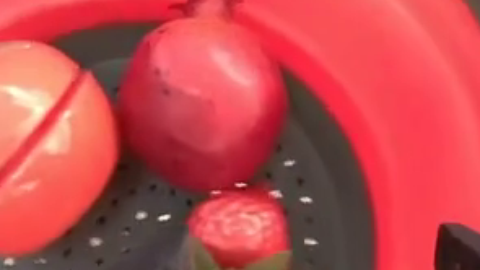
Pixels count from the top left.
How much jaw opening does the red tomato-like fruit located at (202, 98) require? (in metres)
About 0.045 m.

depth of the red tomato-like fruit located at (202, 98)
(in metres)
It's 0.133 m away.

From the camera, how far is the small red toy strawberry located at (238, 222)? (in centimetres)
Approximately 14.4 cm.

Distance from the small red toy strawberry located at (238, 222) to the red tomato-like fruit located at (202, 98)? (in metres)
I get 0.035 m.

